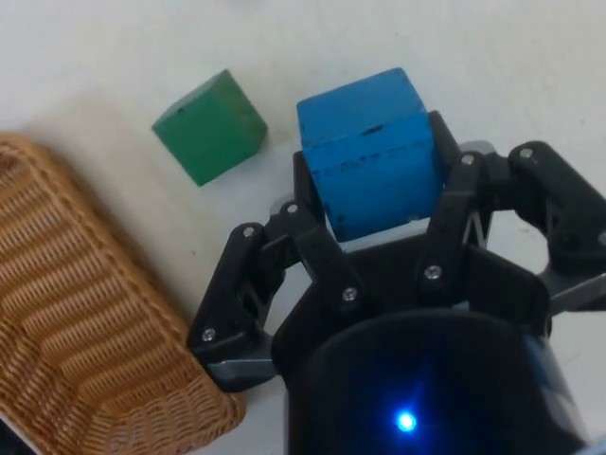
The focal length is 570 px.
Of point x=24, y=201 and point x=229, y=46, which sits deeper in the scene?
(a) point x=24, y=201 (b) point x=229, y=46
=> (a) point x=24, y=201
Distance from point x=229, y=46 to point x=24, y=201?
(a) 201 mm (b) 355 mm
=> (a) 201 mm
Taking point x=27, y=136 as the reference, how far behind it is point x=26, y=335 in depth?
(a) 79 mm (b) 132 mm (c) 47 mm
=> (a) 79 mm
